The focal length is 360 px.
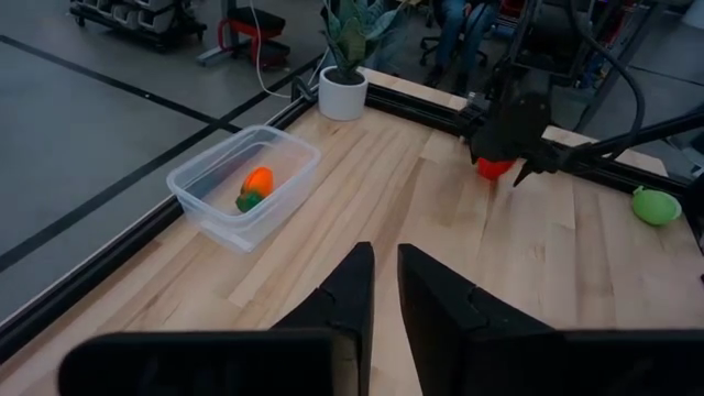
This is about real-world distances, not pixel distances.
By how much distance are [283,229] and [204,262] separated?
4.30 inches

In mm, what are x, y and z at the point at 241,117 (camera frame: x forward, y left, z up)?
(2318, 736, 551)

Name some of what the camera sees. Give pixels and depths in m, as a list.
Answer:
- tupperware (244, 184): 0.488 m

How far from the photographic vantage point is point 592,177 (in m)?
0.676

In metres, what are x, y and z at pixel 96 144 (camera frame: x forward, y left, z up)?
(1.924, 1.408, 0.312)

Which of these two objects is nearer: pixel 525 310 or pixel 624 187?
pixel 525 310

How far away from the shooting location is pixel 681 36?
4832 millimetres

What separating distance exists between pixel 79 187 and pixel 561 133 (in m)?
1.972

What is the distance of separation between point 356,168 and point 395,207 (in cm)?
10.5

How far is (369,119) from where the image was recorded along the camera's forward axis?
2.424 feet

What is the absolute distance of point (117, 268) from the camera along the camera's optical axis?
0.413 meters

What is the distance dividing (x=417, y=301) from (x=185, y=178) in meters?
0.414

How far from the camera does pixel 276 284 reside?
42.7 cm

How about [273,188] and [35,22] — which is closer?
[273,188]

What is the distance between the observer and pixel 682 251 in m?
0.562

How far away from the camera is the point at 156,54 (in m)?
2.841

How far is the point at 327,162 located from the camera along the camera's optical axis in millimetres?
614

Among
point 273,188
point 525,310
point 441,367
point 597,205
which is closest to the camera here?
point 441,367
